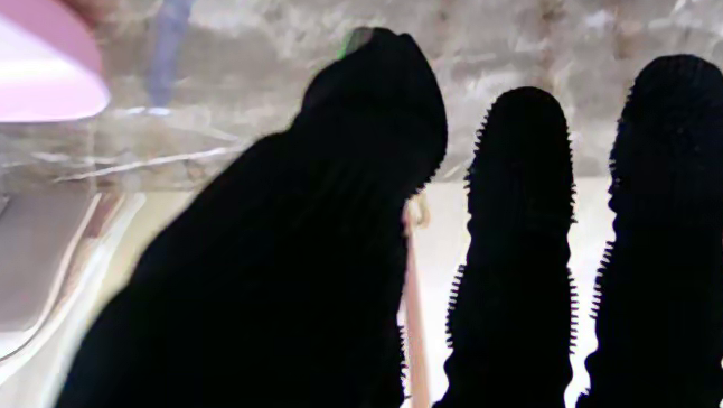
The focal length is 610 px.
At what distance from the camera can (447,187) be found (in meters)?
0.439

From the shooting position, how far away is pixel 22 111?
26.5 centimetres

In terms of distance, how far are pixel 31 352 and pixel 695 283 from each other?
1.671 feet

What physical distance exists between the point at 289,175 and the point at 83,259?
489mm

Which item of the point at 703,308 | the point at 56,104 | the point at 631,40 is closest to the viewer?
the point at 703,308

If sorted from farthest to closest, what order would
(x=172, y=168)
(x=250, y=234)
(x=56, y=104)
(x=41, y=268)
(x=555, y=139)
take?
(x=41, y=268) > (x=172, y=168) > (x=56, y=104) > (x=555, y=139) > (x=250, y=234)

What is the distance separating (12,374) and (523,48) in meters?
0.454

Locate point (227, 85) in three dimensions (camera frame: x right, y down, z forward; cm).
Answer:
(-5.5, -5.0, 27.5)

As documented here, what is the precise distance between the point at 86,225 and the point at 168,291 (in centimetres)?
49.4

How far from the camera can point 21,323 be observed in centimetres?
49.4

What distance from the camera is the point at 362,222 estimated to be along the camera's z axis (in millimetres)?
75

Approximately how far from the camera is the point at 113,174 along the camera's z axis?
0.445 m

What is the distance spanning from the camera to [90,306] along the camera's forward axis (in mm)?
512

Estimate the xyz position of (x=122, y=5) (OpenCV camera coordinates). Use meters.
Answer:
(-0.076, -0.065, 0.216)

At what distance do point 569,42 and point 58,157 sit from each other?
0.326 metres

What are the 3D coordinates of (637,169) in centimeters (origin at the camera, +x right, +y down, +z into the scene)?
(4.8, -0.6, 10.0)

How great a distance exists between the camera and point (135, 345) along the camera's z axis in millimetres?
67

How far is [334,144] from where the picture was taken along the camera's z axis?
8.0 centimetres

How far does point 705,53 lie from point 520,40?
67 millimetres

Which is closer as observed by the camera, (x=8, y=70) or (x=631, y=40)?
(x=631, y=40)

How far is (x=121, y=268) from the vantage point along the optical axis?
0.530 metres

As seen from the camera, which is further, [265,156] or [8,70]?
[8,70]

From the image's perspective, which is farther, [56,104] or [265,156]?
[56,104]
